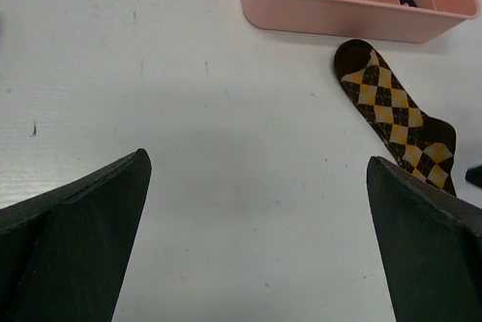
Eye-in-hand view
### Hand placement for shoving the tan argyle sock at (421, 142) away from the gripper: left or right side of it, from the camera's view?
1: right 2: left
2

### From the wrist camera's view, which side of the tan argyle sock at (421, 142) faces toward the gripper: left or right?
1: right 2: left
2

